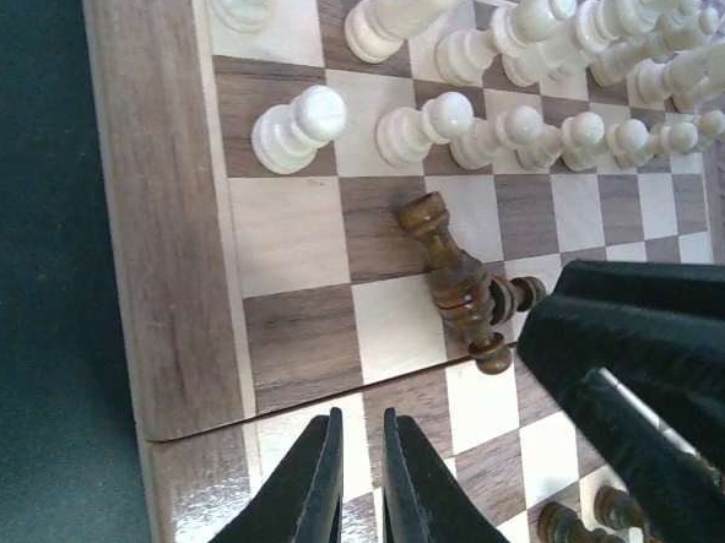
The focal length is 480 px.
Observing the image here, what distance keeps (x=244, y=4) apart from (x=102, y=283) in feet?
0.252

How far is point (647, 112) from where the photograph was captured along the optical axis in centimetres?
21.9

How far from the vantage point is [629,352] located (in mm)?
85

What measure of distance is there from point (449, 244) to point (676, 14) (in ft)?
0.329

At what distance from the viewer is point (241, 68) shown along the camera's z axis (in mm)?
118

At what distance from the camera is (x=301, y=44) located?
0.417ft

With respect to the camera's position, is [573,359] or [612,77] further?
[612,77]

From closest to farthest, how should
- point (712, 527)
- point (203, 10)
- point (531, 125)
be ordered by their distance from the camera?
point (712, 527)
point (203, 10)
point (531, 125)

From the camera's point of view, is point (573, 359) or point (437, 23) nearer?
point (573, 359)

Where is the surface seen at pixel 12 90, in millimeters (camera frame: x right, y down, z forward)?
(-83, -43, 113)

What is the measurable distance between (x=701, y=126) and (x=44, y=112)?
0.237m

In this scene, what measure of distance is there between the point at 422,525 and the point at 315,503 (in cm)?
1.6

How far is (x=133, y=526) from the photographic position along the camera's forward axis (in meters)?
0.124

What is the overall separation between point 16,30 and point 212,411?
0.102 metres

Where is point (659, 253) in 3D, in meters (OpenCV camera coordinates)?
(0.136, -0.008, 0.220)

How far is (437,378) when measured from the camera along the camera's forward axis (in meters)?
0.147

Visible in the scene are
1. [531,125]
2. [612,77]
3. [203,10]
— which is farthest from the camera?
[612,77]

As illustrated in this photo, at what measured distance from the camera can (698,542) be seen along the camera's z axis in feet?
0.276

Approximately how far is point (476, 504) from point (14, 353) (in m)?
0.138

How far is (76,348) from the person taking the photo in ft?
0.389

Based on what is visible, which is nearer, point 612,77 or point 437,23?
point 437,23

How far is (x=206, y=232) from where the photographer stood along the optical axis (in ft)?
0.368

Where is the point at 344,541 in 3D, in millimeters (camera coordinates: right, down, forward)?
(-5, 73, 128)
